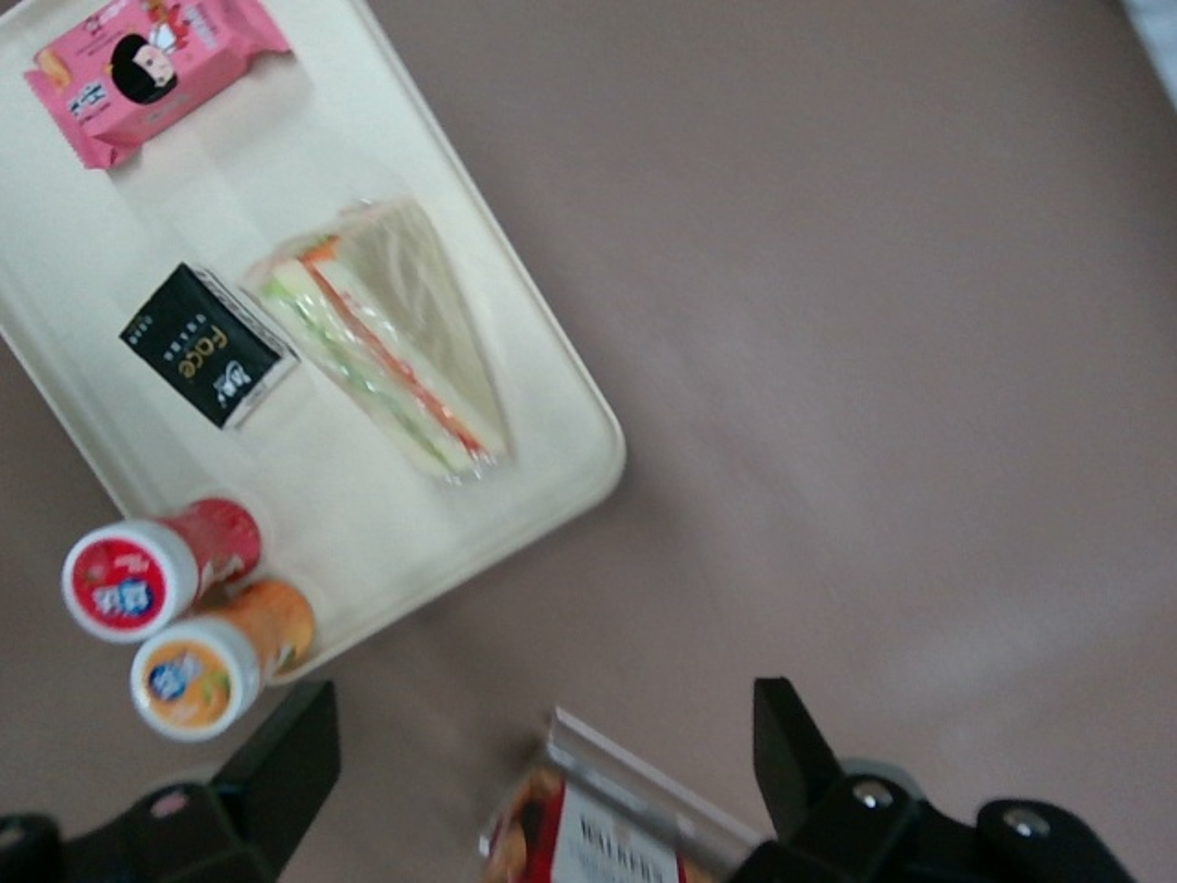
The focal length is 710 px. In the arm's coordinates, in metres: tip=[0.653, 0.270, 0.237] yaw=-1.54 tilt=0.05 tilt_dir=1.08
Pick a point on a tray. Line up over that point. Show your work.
Tray: pixel (561, 471)
Spot straight below the gripper: (601, 495)
Error right in the image ≈ -0.023 m
Error up in the image ≈ 0.013 m
Image right, in the arm's axes = (cos(yaw), sin(yaw)) = (cos(-1.54), sin(-1.54)) = (0.031, -1.000)
Image up, in the arm's axes = (-sin(yaw), cos(yaw)) = (1.000, 0.031)
Move = error right × image right + error up × image up = -0.023 × (0.031, -1.000) + 0.013 × (1.000, 0.031) = (0.012, 0.023) m
Target = tip + move = (0.653, 0.270) + (0.012, 0.023) = (0.665, 0.293) m
Length of the move = √(0.012² + 0.023²) = 0.026 m
Lined up to begin with (within 0.02 m)? 0.026 ≥ 0.02, so no
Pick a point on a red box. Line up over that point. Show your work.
Red box: pixel (589, 837)
Spot straight below the gripper: (601, 495)
Error right in the image ≈ -0.008 m
Error up in the image ≈ -0.165 m
Image right, in the arm's axes = (cos(yaw), sin(yaw)) = (cos(-1.54), sin(-1.54)) = (0.031, -1.000)
Image up, in the arm's axes = (-sin(yaw), cos(yaw)) = (1.000, 0.031)
Move = error right × image right + error up × image up = -0.008 × (0.031, -1.000) + (-0.165) × (1.000, 0.031) = (-0.165, 0.003) m
Target = tip + move = (0.653, 0.270) + (-0.165, 0.003) = (0.488, 0.273) m
Length of the move = √((-0.165)² + 0.003²) = 0.165 m
Lined up to begin with (within 0.02 m)? 0.165 ≥ 0.02, so no
